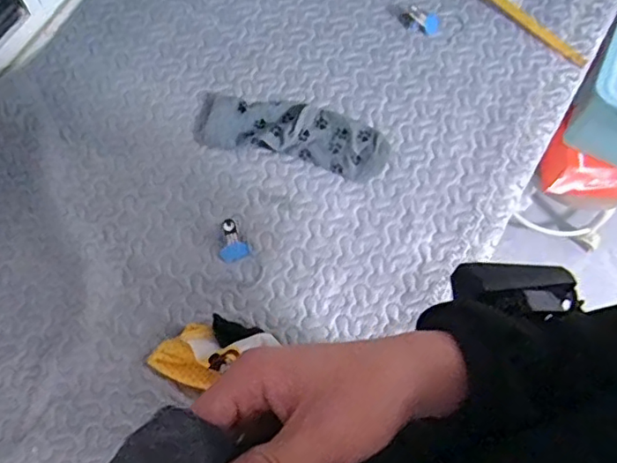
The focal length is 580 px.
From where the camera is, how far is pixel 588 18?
3.032ft

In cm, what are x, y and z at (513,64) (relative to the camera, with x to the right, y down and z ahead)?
(29.6, -24.0, 87.2)

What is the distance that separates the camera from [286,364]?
0.271m

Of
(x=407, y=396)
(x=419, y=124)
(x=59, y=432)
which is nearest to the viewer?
(x=407, y=396)

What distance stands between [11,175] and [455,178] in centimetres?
59.7

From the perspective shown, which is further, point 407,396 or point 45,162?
point 45,162

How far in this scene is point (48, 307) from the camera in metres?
0.693

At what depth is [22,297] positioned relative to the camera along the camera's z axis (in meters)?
0.701

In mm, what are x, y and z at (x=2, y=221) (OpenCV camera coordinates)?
(-405, -13, 738)

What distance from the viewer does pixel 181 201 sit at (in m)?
0.768

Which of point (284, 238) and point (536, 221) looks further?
point (536, 221)

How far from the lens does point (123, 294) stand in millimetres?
713

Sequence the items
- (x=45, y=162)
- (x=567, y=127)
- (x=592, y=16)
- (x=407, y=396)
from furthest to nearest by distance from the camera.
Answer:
1. (x=567, y=127)
2. (x=592, y=16)
3. (x=45, y=162)
4. (x=407, y=396)

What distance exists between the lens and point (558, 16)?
91.6cm

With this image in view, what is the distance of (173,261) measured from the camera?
734 millimetres

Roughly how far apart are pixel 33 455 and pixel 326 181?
0.496 metres

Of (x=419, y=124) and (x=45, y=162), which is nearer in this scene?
(x=45, y=162)

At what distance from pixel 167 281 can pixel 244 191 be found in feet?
0.522

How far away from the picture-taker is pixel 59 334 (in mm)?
681

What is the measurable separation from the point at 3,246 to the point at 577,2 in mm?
909

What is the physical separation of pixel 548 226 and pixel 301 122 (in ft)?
2.997

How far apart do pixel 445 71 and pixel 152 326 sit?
55.0 cm

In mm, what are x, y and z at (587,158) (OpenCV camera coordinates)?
(527, -137, 1140)
